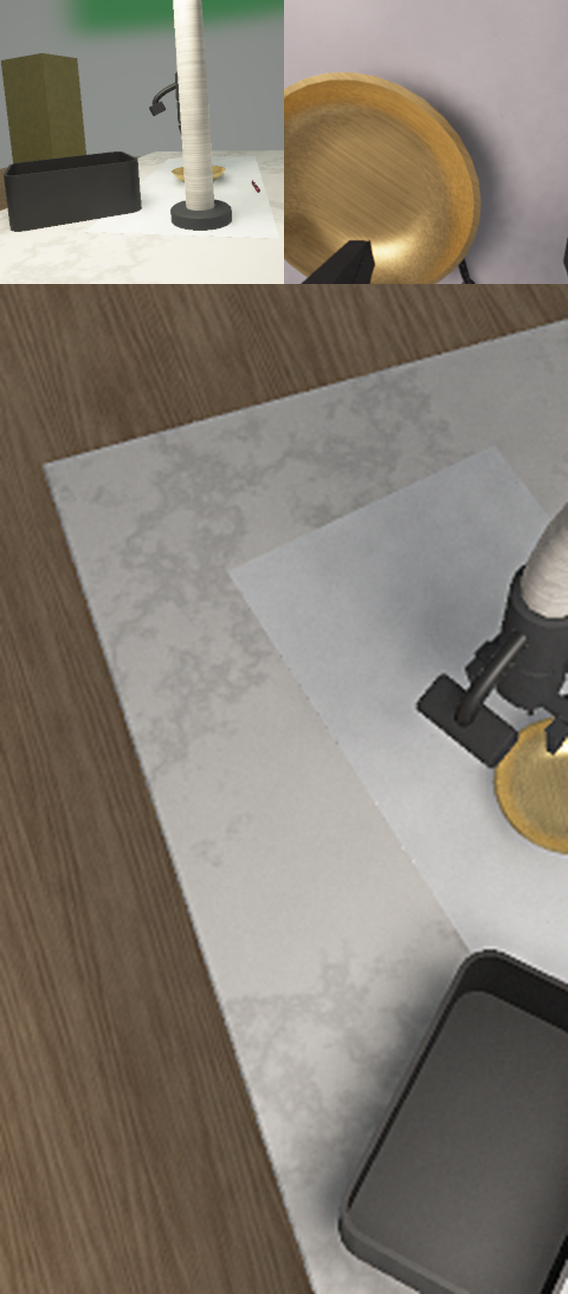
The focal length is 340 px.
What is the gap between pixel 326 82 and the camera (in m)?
0.134

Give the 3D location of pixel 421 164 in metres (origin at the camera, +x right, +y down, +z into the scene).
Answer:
(-0.002, 0.011, 0.161)

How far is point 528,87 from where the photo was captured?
0.483ft

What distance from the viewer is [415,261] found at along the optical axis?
169 mm

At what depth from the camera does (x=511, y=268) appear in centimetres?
18.0

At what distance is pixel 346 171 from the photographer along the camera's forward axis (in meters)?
0.168

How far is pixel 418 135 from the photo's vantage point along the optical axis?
0.153m

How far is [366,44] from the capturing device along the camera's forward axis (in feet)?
0.493

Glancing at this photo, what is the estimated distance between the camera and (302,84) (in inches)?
5.25

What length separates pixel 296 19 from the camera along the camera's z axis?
0.150 metres
